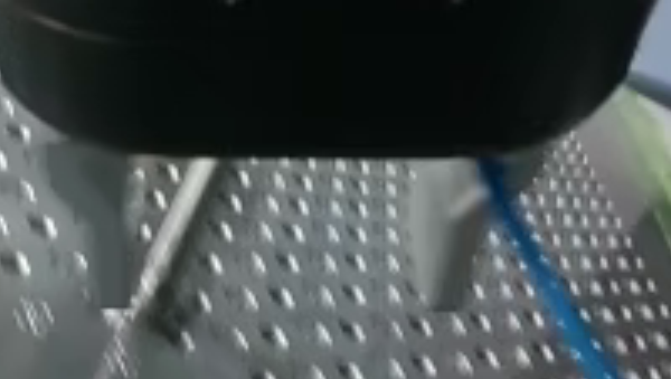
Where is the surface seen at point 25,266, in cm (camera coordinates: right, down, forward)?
(-6.7, 1.7, 21.4)

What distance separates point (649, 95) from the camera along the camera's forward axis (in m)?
0.857

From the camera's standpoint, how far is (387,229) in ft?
1.080

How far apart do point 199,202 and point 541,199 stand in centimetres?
25.3

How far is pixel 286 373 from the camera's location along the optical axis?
0.227m

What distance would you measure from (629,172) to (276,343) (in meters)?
0.362

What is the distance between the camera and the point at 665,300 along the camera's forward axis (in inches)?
15.74

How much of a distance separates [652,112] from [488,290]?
18.91 inches

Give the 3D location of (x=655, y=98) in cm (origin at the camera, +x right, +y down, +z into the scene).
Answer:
(25.2, -7.1, 85.7)

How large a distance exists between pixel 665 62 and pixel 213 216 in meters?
0.704

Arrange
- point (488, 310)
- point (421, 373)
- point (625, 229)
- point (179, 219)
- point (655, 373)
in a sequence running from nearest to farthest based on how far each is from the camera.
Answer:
point (179, 219) → point (421, 373) → point (488, 310) → point (655, 373) → point (625, 229)

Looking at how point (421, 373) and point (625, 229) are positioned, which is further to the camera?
point (625, 229)

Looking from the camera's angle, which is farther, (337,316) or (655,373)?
(655,373)

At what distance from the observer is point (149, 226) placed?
0.256m

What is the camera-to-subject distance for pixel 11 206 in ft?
0.762

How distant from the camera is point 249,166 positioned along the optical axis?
32.2 centimetres

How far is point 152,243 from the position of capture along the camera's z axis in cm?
24.9
